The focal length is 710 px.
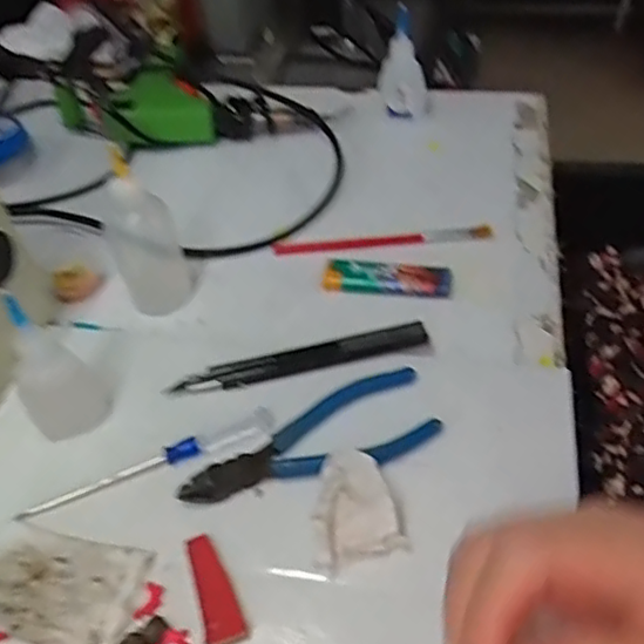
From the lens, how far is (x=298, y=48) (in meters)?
0.744

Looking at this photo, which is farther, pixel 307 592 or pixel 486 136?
pixel 486 136

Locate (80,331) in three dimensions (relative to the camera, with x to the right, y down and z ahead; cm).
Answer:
(-14.4, 0.6, 42.7)

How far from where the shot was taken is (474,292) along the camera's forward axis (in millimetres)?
430

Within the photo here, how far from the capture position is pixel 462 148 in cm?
53.6

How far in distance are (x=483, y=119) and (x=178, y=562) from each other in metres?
0.410

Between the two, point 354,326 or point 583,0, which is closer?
point 354,326

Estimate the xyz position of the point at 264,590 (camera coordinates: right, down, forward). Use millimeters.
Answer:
(-25, 116, 306)

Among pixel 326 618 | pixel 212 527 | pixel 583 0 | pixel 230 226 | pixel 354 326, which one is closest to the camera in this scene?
pixel 326 618

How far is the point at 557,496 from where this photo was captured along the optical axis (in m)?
0.321

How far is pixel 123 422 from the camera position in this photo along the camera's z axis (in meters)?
0.369

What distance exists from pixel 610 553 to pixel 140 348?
293 mm

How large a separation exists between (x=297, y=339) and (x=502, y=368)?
0.390ft

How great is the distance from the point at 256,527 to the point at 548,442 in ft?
0.482

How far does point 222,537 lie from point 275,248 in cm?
20.8

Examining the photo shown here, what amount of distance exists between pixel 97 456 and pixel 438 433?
17.1 cm

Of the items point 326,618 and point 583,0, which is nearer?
point 326,618

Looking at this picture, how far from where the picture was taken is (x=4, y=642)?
0.299 meters

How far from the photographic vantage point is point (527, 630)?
190 mm

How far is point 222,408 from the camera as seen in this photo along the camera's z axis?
0.369 meters

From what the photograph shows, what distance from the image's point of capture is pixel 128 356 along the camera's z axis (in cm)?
41.1

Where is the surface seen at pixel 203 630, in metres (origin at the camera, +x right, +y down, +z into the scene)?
(-0.049, 0.128, 0.294)

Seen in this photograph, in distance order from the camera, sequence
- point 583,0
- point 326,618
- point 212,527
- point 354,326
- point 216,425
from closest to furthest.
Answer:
1. point 326,618
2. point 212,527
3. point 216,425
4. point 354,326
5. point 583,0
